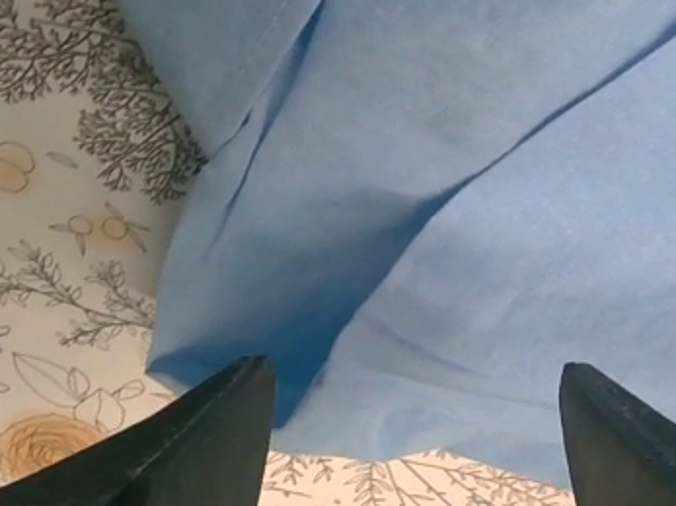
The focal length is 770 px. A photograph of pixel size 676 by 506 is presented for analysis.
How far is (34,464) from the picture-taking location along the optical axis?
266 millimetres

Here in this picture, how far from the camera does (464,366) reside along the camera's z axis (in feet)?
0.702

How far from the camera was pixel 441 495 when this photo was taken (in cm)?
27.9

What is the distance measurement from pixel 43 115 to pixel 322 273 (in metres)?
0.081

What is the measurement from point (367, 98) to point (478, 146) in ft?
0.098

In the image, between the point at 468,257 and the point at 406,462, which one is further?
the point at 406,462

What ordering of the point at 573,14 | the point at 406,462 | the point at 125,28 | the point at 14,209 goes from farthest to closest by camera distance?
the point at 406,462
the point at 14,209
the point at 125,28
the point at 573,14

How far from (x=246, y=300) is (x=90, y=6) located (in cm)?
8.0

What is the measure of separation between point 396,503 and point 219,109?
16.9 cm

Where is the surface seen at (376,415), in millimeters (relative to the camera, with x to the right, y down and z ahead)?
(11, 46, 213)

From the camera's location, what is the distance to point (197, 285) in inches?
7.91

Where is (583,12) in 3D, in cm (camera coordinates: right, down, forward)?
(5.6, -5.5, 17.1)

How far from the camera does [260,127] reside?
181 mm

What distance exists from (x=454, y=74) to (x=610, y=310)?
8.6cm

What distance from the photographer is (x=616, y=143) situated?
0.612 ft

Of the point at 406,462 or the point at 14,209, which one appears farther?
the point at 406,462

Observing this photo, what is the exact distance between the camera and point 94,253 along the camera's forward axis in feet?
0.739

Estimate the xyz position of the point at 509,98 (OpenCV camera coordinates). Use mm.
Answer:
(41, -37, 179)

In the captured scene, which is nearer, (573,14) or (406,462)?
(573,14)

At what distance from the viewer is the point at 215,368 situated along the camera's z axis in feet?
0.699

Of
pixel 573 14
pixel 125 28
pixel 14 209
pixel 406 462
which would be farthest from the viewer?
pixel 406 462

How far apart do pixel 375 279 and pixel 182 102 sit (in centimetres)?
6.6

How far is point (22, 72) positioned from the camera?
0.654 ft
